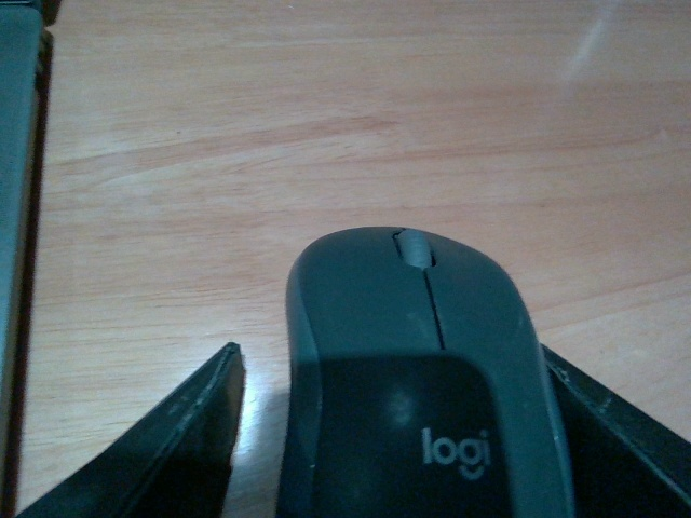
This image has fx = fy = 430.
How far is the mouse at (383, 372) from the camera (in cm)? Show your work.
Actual size ≈ 5.1 cm
Opposite edges: (290, 372), (546, 372)
Apparent size = 546 − 290 = 256 px
Depth = focal length × actual size ÷ apparent size = 430 × 5.1 ÷ 256 = 8.6 cm
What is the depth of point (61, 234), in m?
0.12
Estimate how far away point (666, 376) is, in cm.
12.1
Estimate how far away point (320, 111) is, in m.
0.16
